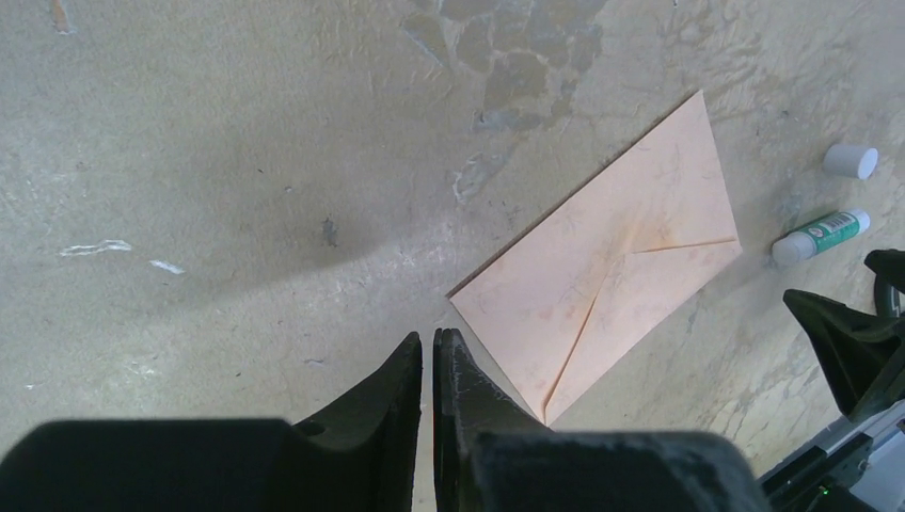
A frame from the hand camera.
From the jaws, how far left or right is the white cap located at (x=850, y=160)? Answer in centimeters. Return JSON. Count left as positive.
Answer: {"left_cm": -25.3}
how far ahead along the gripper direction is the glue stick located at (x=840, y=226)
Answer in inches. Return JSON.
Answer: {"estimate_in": 5.4}
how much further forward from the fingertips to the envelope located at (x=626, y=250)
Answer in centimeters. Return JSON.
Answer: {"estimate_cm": 8.3}
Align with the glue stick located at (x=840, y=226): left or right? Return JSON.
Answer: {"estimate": "right"}
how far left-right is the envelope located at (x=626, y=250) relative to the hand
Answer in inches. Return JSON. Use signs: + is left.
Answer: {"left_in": -3.8}
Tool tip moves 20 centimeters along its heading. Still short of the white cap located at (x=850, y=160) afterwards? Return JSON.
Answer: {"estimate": false}
